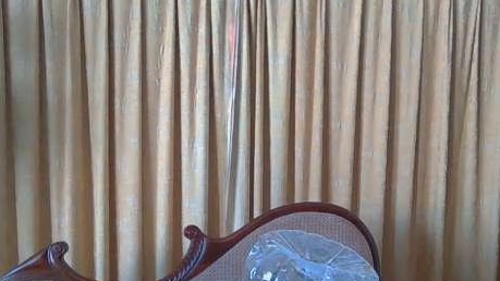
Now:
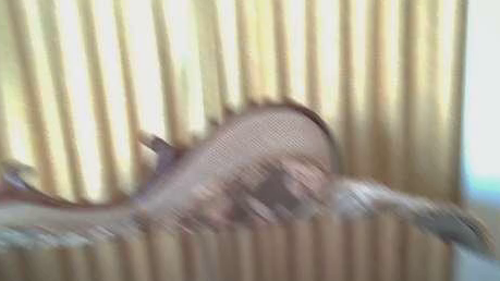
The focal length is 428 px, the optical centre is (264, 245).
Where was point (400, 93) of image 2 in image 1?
[443, 201]
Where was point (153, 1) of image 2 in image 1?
[209, 100]
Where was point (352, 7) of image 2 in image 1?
[399, 117]
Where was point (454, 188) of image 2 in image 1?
out of view
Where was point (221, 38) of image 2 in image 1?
[270, 137]
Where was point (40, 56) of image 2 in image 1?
[98, 140]
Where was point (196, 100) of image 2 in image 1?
[239, 192]
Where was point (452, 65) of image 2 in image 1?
[498, 179]
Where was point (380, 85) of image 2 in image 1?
[424, 192]
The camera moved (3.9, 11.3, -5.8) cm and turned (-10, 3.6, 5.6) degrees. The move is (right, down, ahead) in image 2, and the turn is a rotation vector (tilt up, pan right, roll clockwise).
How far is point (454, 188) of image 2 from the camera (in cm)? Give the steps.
In image 1: out of view, so can't triangulate
Depth: about 261.3 cm
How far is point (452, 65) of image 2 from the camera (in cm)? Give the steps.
In image 1: (498, 179)
Lens distortion: small
Without the rotation = (498, 179) rotated by (10, -3.6, -5.6) degrees = (463, 81)
Disparity in y = 81 - 65 = 16 px
Pixels from centre = 81 - 245 = -164 px
Depth = (focal length * move down - pixels from centre * move ahead) / disparity = (428 * 11.3 - (-164) * (-5.8)) / 16 = (4836.4 - 951.2) / 16 = 3885.2 / 16 = 242.8 cm
